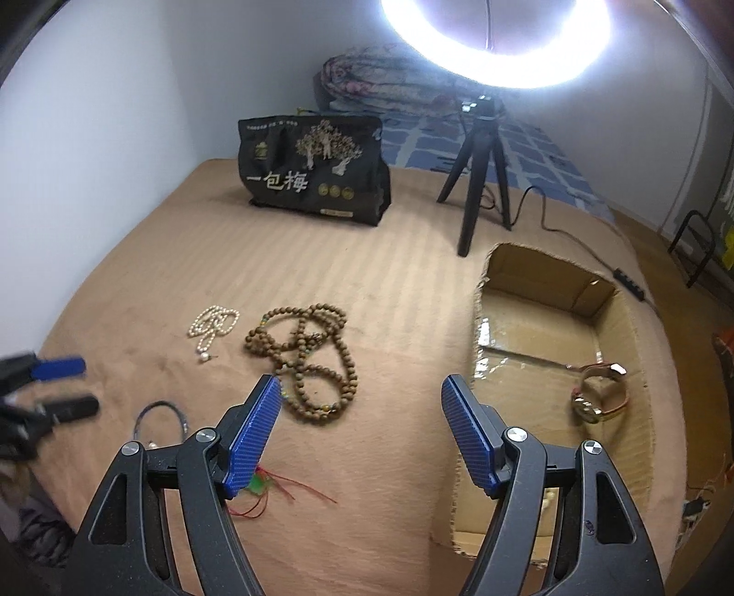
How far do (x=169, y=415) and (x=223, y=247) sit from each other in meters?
0.24

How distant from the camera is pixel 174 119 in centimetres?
42.2

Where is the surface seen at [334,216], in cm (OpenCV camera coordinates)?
(-3.9, -12.8, 39.3)

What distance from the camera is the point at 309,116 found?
30.2cm

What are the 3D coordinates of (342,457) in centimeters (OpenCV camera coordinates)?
(-1.4, 11.5, 19.0)

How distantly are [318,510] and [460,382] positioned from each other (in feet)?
0.49

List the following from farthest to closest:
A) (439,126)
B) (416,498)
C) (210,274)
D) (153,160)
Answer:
(439,126) → (153,160) → (210,274) → (416,498)

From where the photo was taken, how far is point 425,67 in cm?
72.3

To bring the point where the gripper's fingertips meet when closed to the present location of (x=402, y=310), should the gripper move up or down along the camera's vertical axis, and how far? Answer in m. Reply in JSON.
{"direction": "up", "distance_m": 0.032}

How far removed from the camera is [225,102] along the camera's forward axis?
1.764 feet

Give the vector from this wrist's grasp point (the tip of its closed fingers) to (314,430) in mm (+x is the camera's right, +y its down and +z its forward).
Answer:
(-37, 62, 75)

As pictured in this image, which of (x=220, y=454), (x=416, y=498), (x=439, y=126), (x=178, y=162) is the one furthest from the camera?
(x=439, y=126)

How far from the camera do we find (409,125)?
76.6 cm

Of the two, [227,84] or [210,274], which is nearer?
[210,274]

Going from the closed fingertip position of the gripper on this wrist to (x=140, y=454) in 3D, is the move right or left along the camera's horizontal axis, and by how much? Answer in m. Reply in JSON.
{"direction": "left", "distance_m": 0.067}

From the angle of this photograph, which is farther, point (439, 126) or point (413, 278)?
point (439, 126)

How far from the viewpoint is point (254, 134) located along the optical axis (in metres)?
0.34

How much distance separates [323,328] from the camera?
26.7 centimetres

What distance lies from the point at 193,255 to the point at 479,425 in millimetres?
404

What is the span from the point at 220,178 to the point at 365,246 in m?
0.40

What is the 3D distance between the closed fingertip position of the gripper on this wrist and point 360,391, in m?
0.10

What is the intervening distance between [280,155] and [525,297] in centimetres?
37.2

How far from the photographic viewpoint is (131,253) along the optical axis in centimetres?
36.7

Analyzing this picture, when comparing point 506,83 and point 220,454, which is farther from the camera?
point 506,83

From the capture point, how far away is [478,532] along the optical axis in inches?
5.52

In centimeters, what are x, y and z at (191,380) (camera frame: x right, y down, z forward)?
(-16.4, 7.3, 23.1)

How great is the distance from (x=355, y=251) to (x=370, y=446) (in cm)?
22.6
